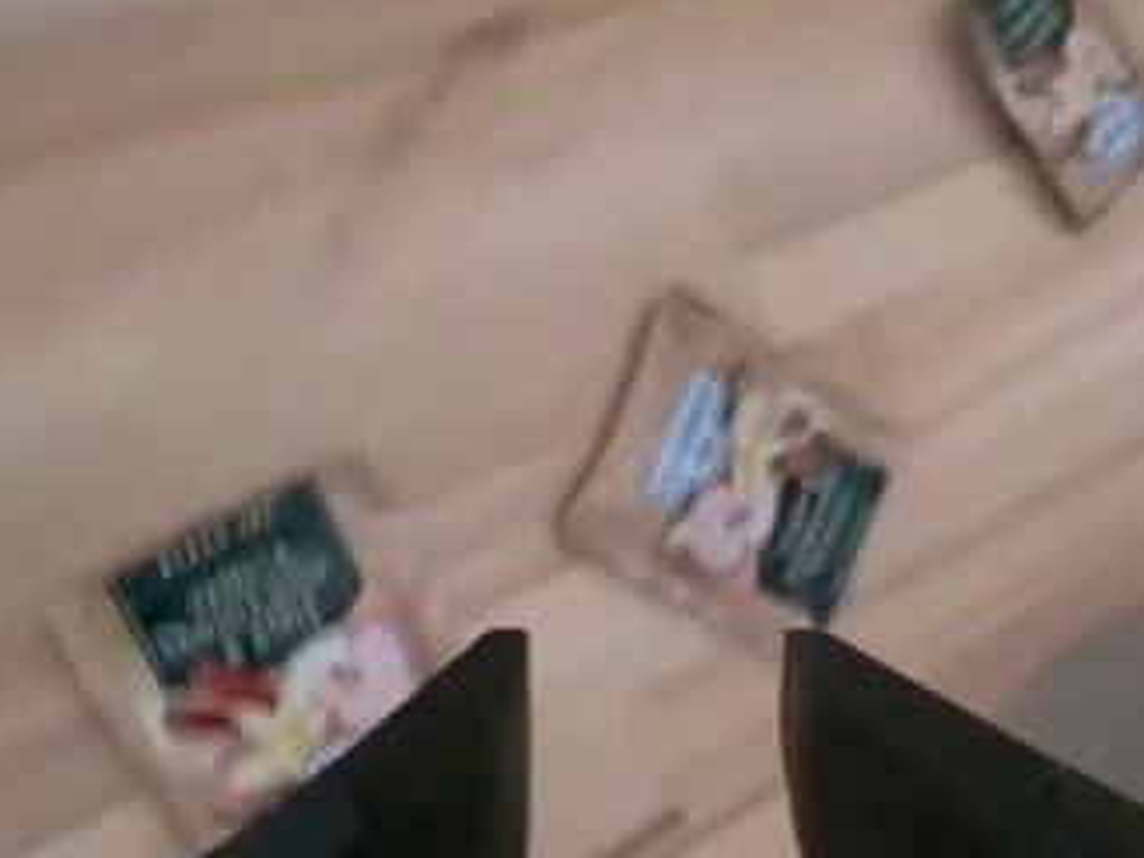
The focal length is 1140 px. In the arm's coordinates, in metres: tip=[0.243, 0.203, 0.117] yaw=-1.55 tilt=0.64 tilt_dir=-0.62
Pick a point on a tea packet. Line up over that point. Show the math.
Tea packet: at (725, 502)
Where the gripper would land: (351, 676)
Offset right in the picture: about 0.086 m
Offset up in the picture: about 0.038 m
Picture right, in the arm's axes = (cos(yaw), sin(yaw)) = (cos(-1.55), sin(-1.55)) = (0.021, -1.000)
Picture up, in the arm's axes = (-sin(yaw), cos(yaw)) = (1.000, 0.021)
Move = offset right * picture right + offset up * picture up = 0.086 * (0.021, -1.000) + 0.038 * (1.000, 0.021) = (0.040, -0.085) m
Target = tip + move = (0.243, 0.203) + (0.040, -0.085) = (0.283, 0.118) m
Length of the move = sqrt(0.040^2 + (-0.085)^2) = 0.094 m
Lined up before the move (within 0.02 m)? 0.094 >= 0.02, so no
